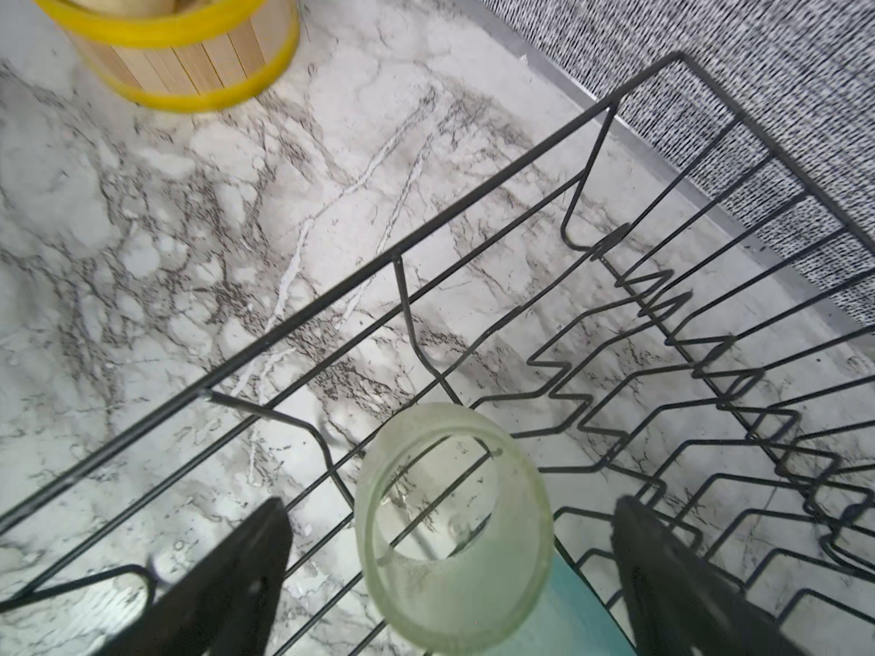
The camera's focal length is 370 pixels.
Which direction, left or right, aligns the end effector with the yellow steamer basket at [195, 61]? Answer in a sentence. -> Aligning the TCP with the yellow steamer basket requires a shift to the left.
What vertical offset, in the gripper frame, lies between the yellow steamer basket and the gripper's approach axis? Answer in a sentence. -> According to the wrist camera, the yellow steamer basket sits relative to the claw's center line at 113 millimeters up.
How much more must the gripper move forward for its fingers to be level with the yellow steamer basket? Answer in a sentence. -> Ignoring sideways offset, the yellow steamer basket is ahead of the fingertips along the gripper's axis by 240 millimeters.
